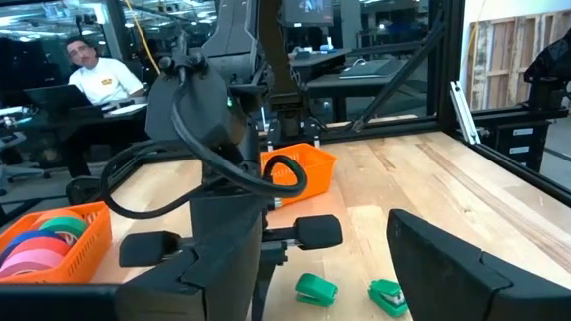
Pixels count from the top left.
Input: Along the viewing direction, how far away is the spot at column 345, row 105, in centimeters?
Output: 123.6 centimeters
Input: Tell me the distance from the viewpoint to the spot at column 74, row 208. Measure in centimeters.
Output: 44.3 centimeters
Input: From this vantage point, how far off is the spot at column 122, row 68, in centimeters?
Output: 226.1 centimeters
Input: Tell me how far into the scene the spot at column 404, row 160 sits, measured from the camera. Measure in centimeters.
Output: 61.6 centimeters
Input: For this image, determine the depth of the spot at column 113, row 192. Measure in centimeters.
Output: 63.1 centimeters
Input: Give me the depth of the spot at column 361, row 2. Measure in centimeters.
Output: 308.6 centimeters
